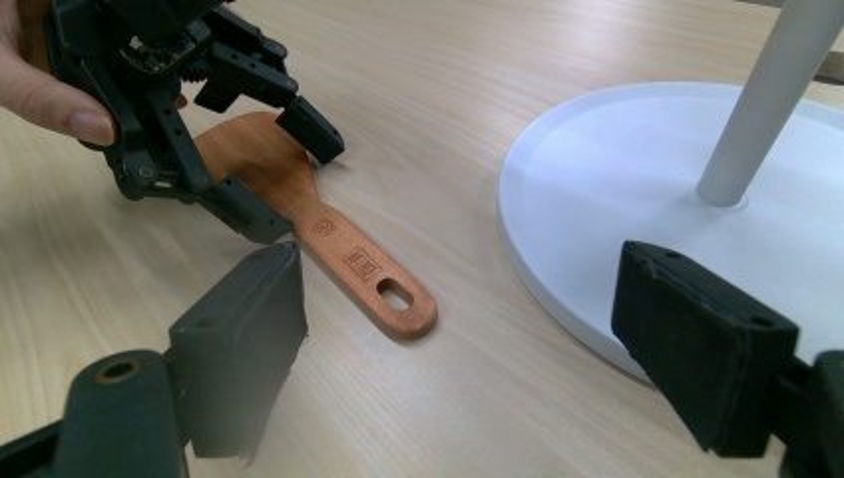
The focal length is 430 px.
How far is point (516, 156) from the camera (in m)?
0.236
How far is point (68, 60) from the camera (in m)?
0.167
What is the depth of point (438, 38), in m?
0.374
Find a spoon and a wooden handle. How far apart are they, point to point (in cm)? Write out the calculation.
Spoon: pixel (249, 152), depth: about 27.0 cm
Wooden handle: pixel (365, 269), depth: about 19.8 cm
Gap in the image plane: about 10.6 cm
Depth gap = 27.0 - 19.8 = 7.2 cm
Distance = sqrt(gap in the image plane^2 + depth gap^2) = sqrt(10.6^2 + 7.2^2) = 12.8 cm
